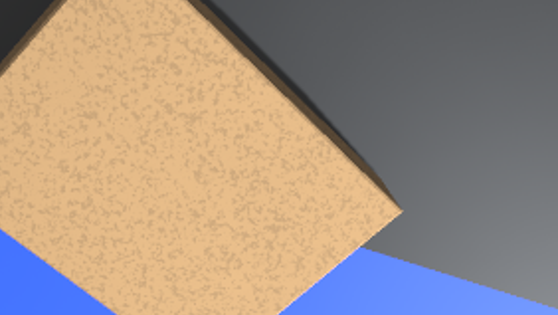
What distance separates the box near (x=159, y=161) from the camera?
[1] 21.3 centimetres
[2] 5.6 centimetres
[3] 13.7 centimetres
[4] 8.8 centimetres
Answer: [1] 21.3 centimetres
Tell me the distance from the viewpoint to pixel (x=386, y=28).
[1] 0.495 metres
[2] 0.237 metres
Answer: [2] 0.237 metres
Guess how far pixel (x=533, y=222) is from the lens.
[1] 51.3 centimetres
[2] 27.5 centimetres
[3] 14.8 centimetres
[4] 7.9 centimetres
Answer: [2] 27.5 centimetres
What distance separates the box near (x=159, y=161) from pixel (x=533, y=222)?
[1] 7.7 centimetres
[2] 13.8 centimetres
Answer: [2] 13.8 centimetres
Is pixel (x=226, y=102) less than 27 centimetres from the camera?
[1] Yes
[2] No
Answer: [1] Yes
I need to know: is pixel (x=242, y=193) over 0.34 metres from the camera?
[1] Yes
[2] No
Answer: [2] No
